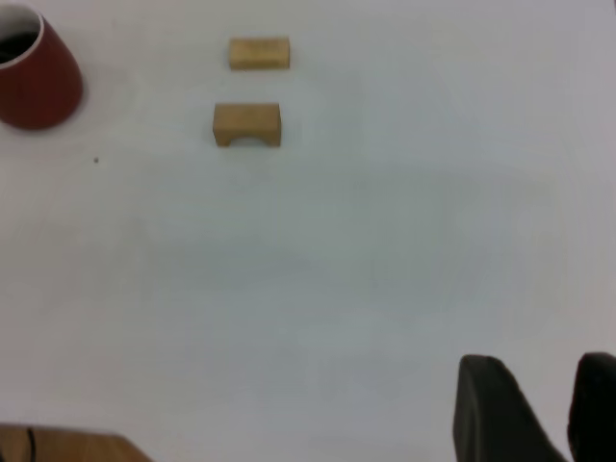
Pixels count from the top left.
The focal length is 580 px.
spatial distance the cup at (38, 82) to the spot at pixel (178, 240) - 0.180m
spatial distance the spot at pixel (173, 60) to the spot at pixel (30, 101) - 0.148m
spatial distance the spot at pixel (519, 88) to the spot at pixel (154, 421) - 0.448m
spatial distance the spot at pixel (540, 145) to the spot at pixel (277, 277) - 0.274m
